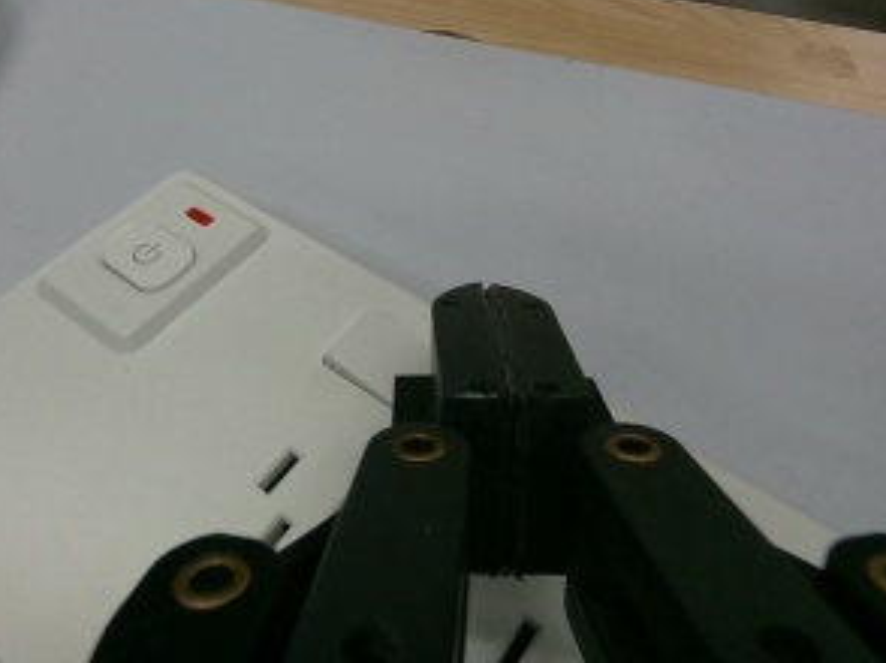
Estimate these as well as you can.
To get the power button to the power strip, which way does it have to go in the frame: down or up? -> Down.
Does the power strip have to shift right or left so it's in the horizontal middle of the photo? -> Right.
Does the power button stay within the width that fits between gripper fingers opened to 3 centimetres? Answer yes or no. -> Yes.
